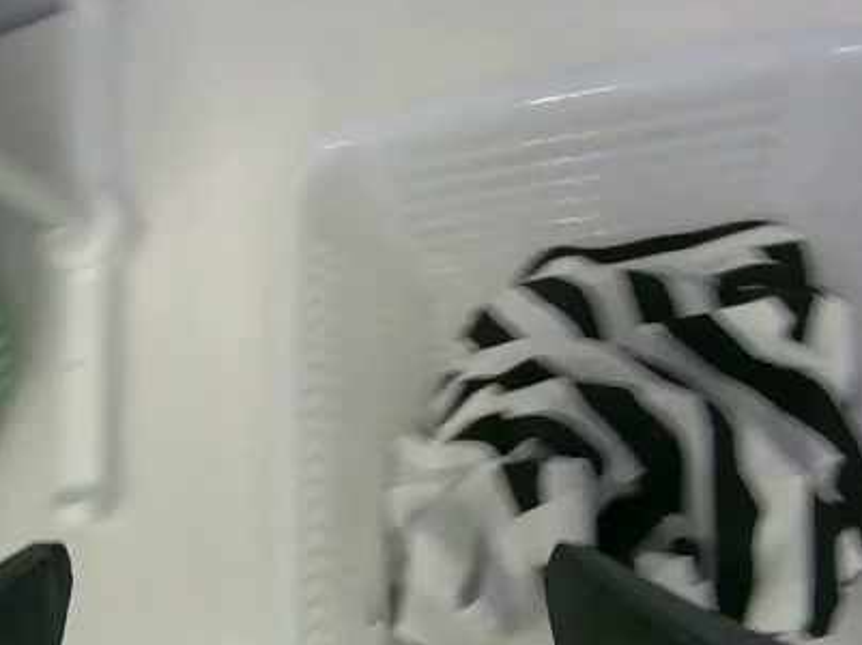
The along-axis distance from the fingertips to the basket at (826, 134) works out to 0.231 m.
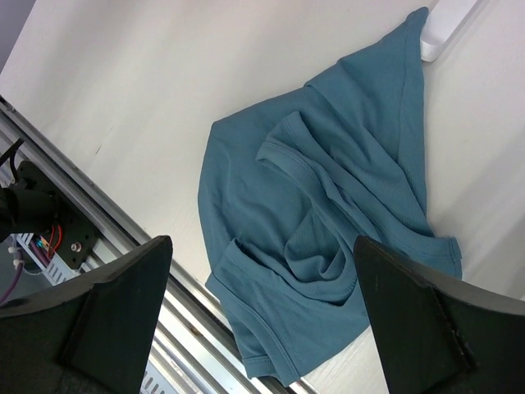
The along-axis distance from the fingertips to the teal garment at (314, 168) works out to 0.138 m.
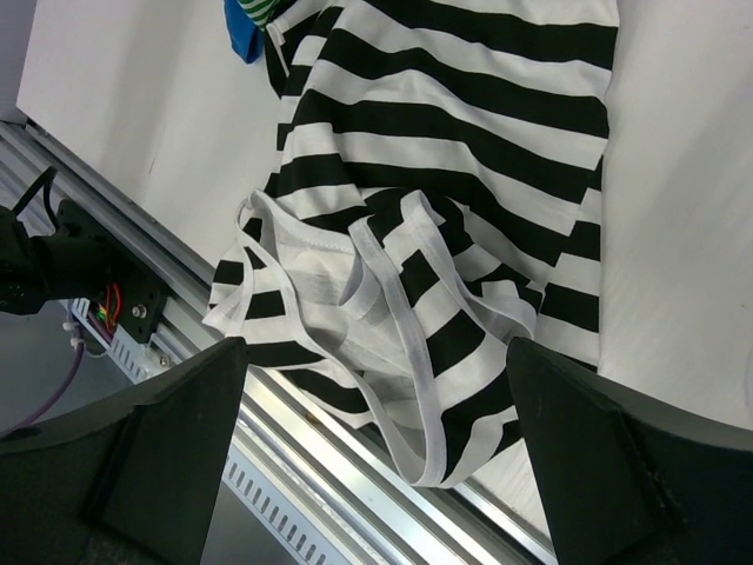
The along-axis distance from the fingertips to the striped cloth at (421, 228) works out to 0.097 m.
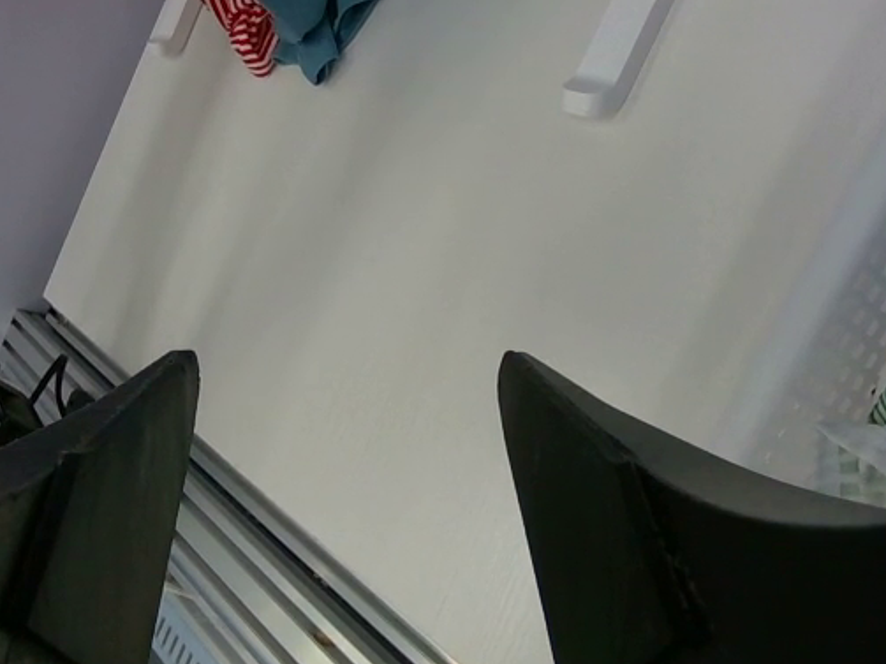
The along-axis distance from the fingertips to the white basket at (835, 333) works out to 0.103 m.
